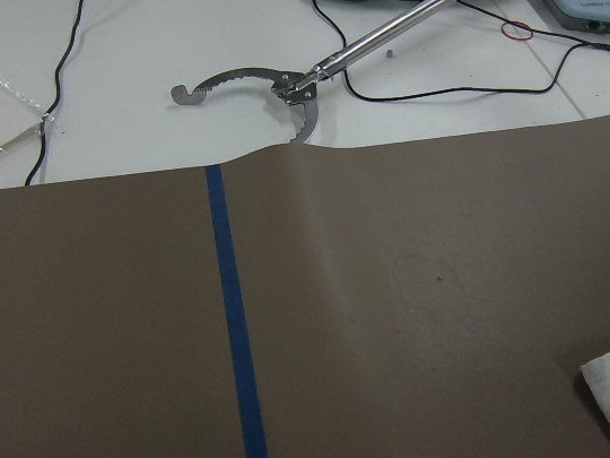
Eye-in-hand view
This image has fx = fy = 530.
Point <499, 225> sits 0.339 m from the camera.
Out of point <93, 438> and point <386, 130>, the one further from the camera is point <386, 130>.
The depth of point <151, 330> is 0.287 m.
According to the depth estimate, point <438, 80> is 0.603 m from the camera.
